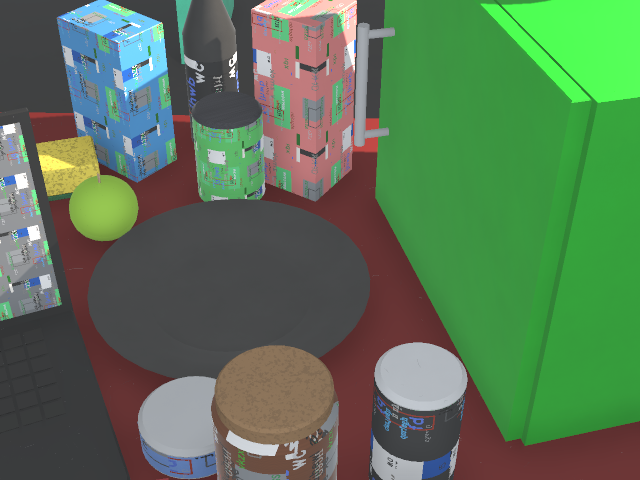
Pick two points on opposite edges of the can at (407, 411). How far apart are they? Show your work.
Actual span ≈ 6.4 cm
Opposite edges: (372, 409), (462, 415)
Span in the image = sqrt((462 - 372)^2 + (415 - 409)^2) = 90 px
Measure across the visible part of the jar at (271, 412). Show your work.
Actual span ≈ 8.7 cm
Opposite edges: (211, 412), (338, 412)
Span in the image = 338 - 211 = 127 px
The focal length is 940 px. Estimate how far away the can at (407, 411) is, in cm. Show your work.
Distance = focal length * actual span / span in the image = 940 * 6.4 / 90 = 66.8 cm
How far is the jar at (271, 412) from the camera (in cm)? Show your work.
Distance = focal length * actual span / span in the image = 940 * 8.7 / 127 = 64.4 cm
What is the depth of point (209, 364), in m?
0.83
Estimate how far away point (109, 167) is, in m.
1.09
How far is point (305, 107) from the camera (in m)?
0.97
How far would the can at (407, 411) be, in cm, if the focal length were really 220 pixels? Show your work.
Distance = focal length * actual span / span in the image = 220 * 6.4 / 90 = 15.6 cm
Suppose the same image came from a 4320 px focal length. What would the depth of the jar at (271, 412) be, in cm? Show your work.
Distance = focal length * actual span / span in the image = 4320 * 8.7 / 127 = 295.9 cm
